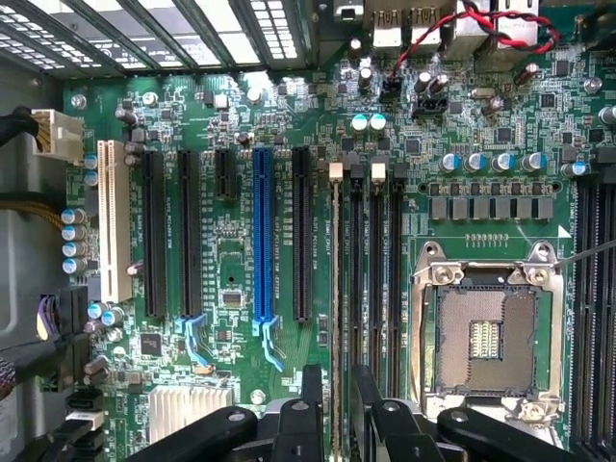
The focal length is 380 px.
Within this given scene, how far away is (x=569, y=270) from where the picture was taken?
0.632 feet

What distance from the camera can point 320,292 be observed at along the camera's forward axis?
0.205 meters

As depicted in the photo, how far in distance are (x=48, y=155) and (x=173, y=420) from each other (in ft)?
0.513

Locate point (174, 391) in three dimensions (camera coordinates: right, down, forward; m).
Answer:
(-0.073, 0.086, 0.208)

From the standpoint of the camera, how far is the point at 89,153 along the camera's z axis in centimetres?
21.1

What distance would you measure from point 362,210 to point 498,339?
98mm

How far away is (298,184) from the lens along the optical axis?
0.194 metres

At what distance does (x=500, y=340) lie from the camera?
0.196m

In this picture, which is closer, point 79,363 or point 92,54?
point 92,54

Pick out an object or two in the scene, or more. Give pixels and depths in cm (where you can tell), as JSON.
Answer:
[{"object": "ram", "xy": [336, 289]}, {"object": "empty CPU socket", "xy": [481, 338], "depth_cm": 19.7}, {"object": "white end clip", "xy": [336, 170], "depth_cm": 18.2}]

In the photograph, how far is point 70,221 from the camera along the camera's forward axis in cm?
20.6

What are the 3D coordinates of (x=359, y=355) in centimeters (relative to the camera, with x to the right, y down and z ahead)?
(2.8, 6.4, 20.2)

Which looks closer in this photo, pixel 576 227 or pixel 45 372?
pixel 45 372

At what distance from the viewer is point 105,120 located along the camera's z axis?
0.211 metres

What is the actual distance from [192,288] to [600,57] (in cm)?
23.9

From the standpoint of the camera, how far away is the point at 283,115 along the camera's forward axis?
0.666 feet

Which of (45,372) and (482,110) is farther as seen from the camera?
(482,110)

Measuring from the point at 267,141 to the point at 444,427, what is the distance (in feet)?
0.520
